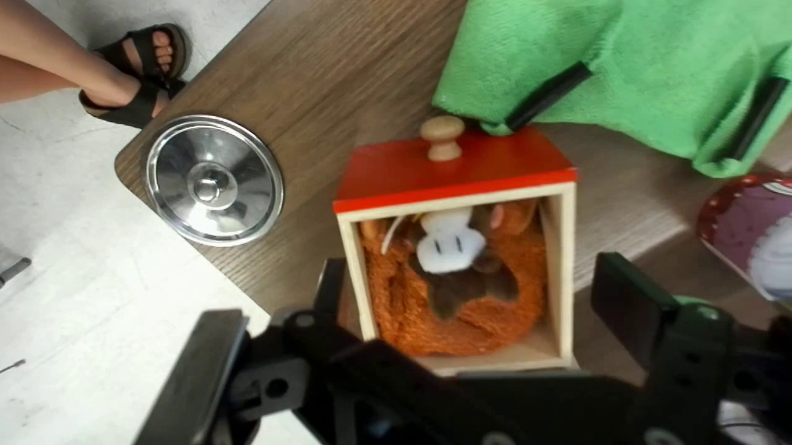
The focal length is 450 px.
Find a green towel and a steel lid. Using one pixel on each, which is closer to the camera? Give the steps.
Green towel: at (680, 56), depth ≈ 25.5 cm
Steel lid: at (213, 172), depth ≈ 31.3 cm
Compare the depths: 25.5 < 31.3
Answer: green towel
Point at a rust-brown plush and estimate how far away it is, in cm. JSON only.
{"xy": [490, 323], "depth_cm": 25.6}
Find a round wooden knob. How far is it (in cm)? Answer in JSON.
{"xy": [443, 127], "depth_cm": 23.8}
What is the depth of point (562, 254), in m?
0.219
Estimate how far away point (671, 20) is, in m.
0.249
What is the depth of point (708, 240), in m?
0.298
